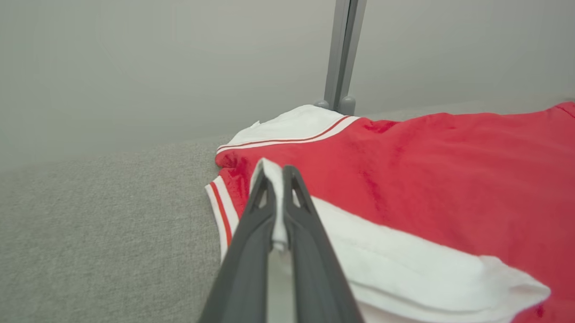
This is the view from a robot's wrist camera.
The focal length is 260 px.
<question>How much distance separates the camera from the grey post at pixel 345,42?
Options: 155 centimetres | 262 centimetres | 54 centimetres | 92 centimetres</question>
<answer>54 centimetres</answer>
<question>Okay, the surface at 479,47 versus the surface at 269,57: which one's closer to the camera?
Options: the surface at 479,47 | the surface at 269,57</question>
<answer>the surface at 269,57</answer>
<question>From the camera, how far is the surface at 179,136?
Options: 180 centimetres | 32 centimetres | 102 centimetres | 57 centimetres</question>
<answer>57 centimetres</answer>
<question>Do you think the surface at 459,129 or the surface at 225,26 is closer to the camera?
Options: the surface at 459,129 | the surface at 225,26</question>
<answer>the surface at 459,129</answer>
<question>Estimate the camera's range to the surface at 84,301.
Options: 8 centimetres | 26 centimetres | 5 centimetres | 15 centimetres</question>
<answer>15 centimetres</answer>
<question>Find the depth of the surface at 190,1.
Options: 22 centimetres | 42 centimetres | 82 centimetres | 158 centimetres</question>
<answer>42 centimetres</answer>
